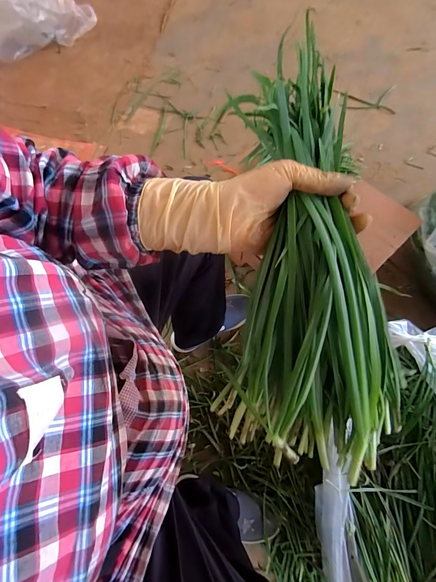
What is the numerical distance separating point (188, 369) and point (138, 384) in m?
0.50

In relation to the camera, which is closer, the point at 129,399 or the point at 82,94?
the point at 129,399

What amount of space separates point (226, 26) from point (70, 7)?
678mm

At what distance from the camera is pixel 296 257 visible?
0.823 feet

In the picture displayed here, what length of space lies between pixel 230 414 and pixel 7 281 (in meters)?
0.68

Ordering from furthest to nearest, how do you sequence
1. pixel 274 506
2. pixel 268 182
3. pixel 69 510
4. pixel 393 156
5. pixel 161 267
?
pixel 393 156 → pixel 274 506 → pixel 161 267 → pixel 268 182 → pixel 69 510

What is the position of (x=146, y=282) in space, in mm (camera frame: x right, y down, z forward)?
(-117, -14, 512)

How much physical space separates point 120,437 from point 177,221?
197 millimetres

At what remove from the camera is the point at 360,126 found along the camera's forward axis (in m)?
1.17

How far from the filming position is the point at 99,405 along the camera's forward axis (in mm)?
235

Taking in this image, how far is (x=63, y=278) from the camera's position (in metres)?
0.24

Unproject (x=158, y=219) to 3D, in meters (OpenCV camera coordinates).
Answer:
(-0.052, -0.063, 0.277)

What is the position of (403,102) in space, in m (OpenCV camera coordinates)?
(0.724, -0.732, 1.220)

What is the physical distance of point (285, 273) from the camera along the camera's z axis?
247 mm

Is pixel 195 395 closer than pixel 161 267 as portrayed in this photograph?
No

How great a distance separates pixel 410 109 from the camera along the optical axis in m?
1.20

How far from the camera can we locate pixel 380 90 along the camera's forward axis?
1241 mm

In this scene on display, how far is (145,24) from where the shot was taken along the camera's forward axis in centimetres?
148.0

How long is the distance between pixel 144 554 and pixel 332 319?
364 millimetres

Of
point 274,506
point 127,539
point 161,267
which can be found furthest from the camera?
point 274,506

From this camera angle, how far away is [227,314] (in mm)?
845

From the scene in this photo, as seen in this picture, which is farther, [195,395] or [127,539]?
[195,395]

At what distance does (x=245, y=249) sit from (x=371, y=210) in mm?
584
